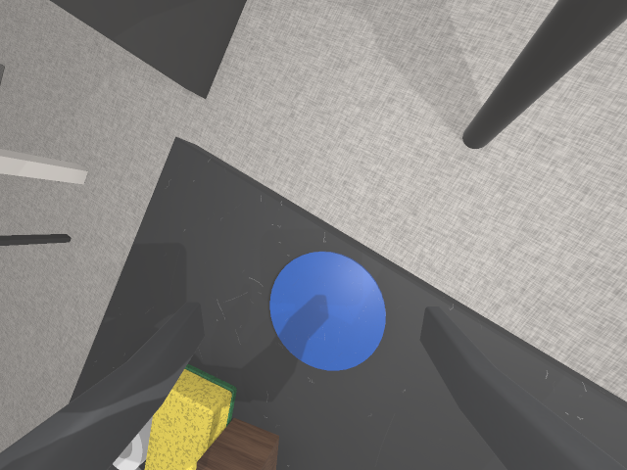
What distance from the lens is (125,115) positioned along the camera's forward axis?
1413 millimetres

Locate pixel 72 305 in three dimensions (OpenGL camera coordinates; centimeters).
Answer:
(-154.0, -44.8, -161.6)

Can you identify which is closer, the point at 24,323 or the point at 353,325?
the point at 353,325

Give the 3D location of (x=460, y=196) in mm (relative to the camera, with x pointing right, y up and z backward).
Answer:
(533, 140, -912)

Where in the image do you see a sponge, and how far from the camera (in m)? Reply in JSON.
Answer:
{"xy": [189, 420], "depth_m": 0.198}

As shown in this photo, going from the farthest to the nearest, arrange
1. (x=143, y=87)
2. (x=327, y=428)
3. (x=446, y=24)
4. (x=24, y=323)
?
(x=24, y=323), (x=143, y=87), (x=446, y=24), (x=327, y=428)

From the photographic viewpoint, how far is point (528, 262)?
2.810ft

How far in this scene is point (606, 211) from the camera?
78.9 centimetres

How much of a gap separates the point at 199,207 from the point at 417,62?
1065mm

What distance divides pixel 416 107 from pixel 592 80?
1.668ft

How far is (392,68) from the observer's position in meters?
0.969

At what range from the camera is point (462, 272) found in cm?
91.9

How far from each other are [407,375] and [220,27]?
146.1 centimetres

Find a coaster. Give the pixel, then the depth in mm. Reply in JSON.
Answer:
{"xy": [327, 310], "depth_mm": 190}

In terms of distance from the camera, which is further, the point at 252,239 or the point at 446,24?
the point at 446,24

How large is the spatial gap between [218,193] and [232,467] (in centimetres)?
20.9

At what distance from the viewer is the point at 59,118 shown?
62.73 inches

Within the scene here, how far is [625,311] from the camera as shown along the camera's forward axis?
783 millimetres

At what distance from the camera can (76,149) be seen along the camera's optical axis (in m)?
1.552
